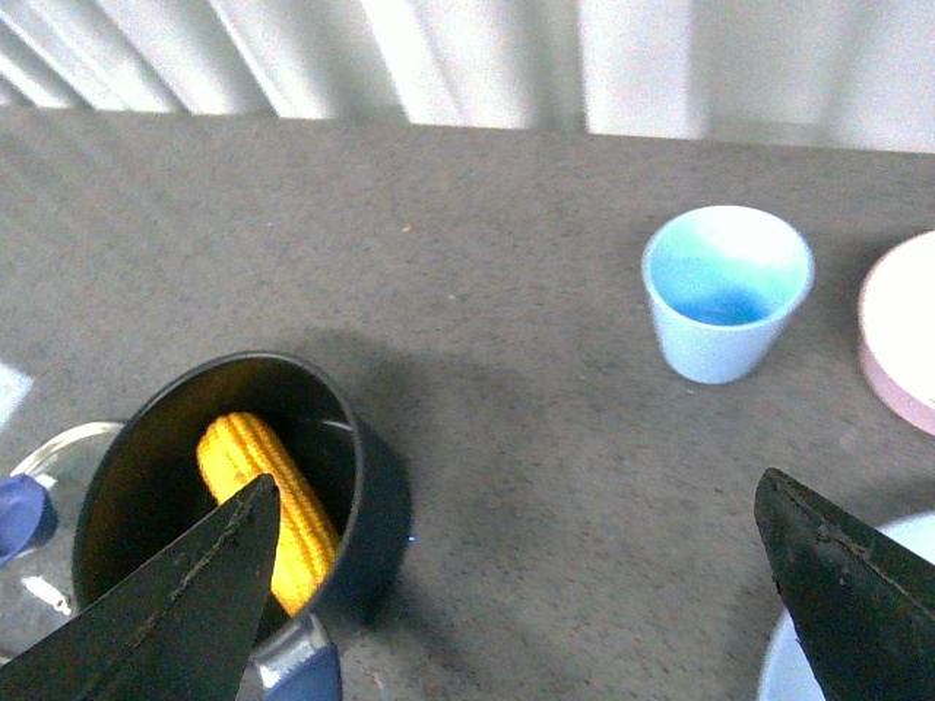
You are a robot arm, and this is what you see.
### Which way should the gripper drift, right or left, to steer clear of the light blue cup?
Left.

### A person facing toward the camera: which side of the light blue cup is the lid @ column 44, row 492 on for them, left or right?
Right.

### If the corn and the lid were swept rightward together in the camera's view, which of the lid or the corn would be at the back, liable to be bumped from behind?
The lid.

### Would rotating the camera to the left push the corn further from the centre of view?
No.

